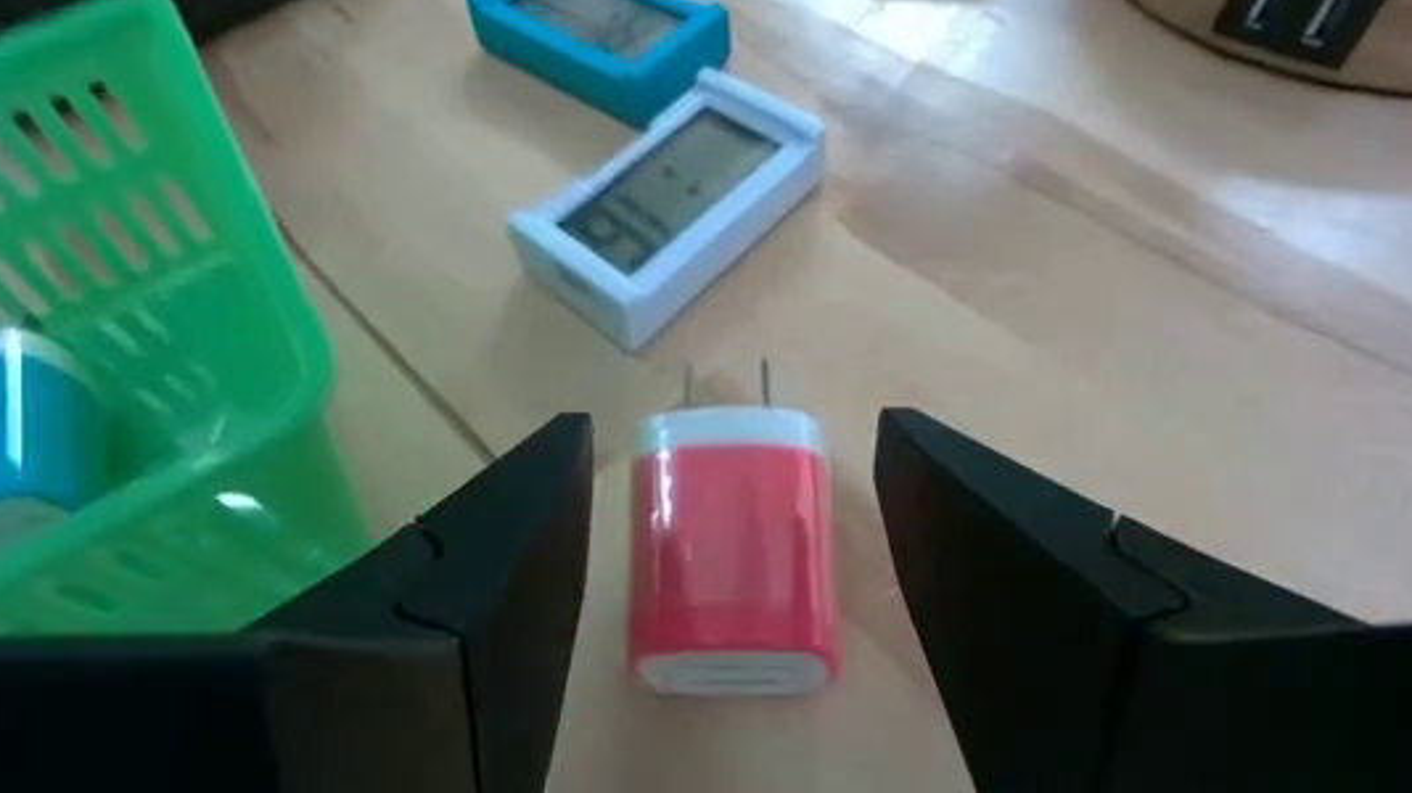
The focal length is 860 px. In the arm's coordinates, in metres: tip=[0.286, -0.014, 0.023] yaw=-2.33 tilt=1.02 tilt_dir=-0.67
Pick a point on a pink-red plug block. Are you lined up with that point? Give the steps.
Pink-red plug block: pixel (736, 572)
Going straight down, the gripper lands at: (761, 504)
Error right in the picture ≈ -0.004 m
Error up in the picture ≈ -0.009 m
Picture right, in the arm's axes = (cos(yaw), sin(yaw)) = (cos(-2.33), sin(-2.33)) = (-0.688, -0.725)
Picture up, in the arm's axes = (-sin(yaw), cos(yaw)) = (0.725, -0.688)
Move = error right * picture right + error up * picture up = -0.004 * (-0.688, -0.725) + (-0.009) * (0.725, -0.688) = (-0.004, 0.009) m
Target = tip + move = (0.286, -0.014) + (-0.004, 0.009) = (0.282, -0.005) m
Length of the move = sqrt((-0.004)^2 + 0.009^2) = 0.010 m
Lined up (within 0.02 m)? 0.010 < 0.02, so yes
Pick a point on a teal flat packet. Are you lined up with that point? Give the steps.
Teal flat packet: pixel (598, 30)
Going straight down, the gripper lands at: (761, 504)
Error right in the picture ≈ -0.034 m
Error up in the picture ≈ 0.137 m
Picture right, in the arm's axes = (cos(yaw), sin(yaw)) = (cos(-2.33), sin(-2.33)) = (-0.688, -0.725)
Picture up, in the arm's axes = (-sin(yaw), cos(yaw)) = (0.725, -0.688)
Move = error right * picture right + error up * picture up = -0.034 * (-0.688, -0.725) + 0.137 * (0.725, -0.688) = (0.123, -0.070) m
Target = tip + move = (0.286, -0.014) + (0.123, -0.070) = (0.409, -0.084) m
Length of the move = sqrt(0.123^2 + (-0.070)^2) = 0.142 m
Lined up (within 0.02 m)? 0.142 >= 0.02, so no
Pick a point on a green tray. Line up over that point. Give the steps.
Green tray: pixel (43, 183)
Going straight down, the gripper lands at: (761, 504)
Error right in the picture ≈ -0.132 m
Error up in the picture ≈ 0.066 m
Picture right, in the arm's axes = (cos(yaw), sin(yaw)) = (cos(-2.33), sin(-2.33)) = (-0.688, -0.725)
Picture up, in the arm's axes = (-sin(yaw), cos(yaw)) = (0.725, -0.688)
Move = error right * picture right + error up * picture up = -0.132 * (-0.688, -0.725) + 0.066 * (0.725, -0.688) = (0.139, 0.050) m
Target = tip + move = (0.286, -0.014) + (0.139, 0.050) = (0.425, 0.036) m
Length of the move = sqrt(0.139^2 + 0.050^2) = 0.148 m
Lined up before moving (within 0.02 m)? 0.148 >= 0.02, so no
